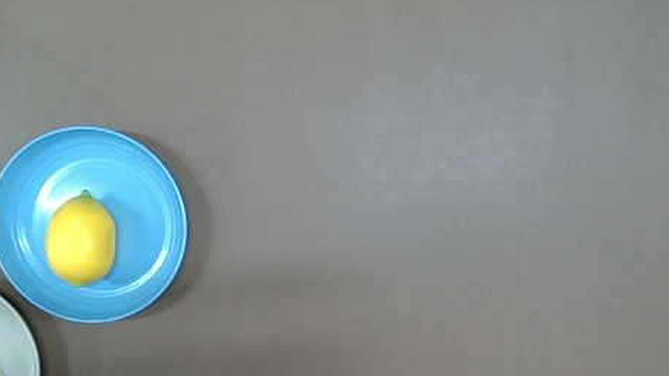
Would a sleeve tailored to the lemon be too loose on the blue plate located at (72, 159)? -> no
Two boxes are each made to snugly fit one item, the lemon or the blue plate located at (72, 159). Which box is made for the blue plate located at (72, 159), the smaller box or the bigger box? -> the bigger box
